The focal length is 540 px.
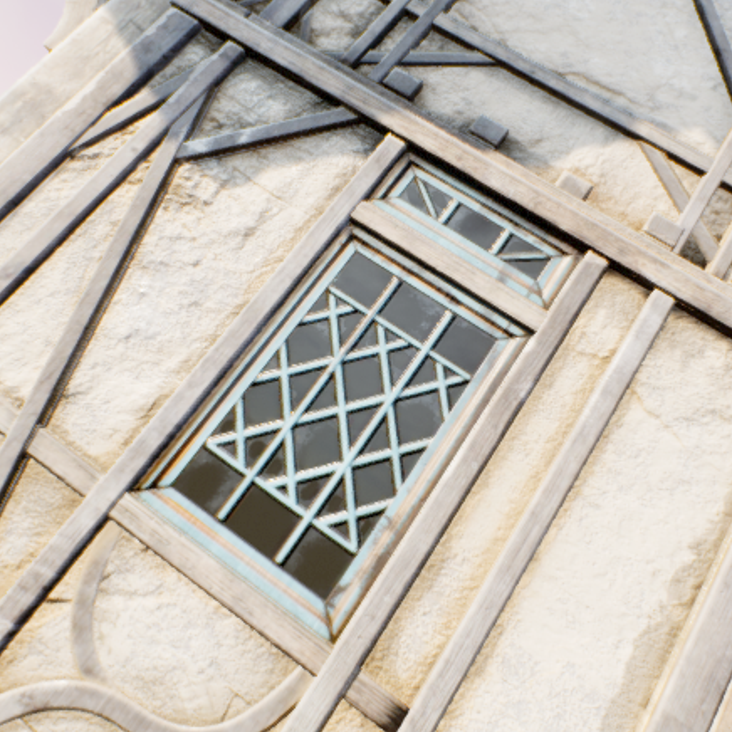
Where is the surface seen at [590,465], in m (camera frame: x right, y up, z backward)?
(0.84, -0.37, -1.95)

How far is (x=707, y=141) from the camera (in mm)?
2457

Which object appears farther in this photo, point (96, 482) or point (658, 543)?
point (96, 482)

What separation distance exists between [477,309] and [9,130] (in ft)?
7.19

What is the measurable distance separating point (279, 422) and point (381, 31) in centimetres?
202

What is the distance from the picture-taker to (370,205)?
2258mm

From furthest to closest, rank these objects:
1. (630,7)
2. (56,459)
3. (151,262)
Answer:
(630,7), (151,262), (56,459)

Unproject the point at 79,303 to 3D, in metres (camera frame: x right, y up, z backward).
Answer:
(-1.11, 0.25, -2.19)

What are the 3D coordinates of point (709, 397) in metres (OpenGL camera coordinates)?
(1.34, -0.12, -2.00)

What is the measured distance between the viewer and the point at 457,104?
8.42ft

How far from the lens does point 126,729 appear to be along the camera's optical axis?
70.5 inches

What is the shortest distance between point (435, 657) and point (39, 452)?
157cm

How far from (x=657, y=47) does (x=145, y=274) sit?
2.72 meters

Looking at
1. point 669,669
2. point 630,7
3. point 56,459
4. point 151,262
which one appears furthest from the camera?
point 630,7

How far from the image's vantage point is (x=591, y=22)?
2.68m

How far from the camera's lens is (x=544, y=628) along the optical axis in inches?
71.1

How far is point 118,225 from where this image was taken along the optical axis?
2313 millimetres

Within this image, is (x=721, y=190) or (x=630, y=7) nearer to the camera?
(x=721, y=190)

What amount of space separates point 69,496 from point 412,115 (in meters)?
2.05

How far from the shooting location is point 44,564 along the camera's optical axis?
1907 mm

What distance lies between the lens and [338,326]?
215cm

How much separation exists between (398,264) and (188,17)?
159cm

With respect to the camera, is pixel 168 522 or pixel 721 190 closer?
pixel 168 522
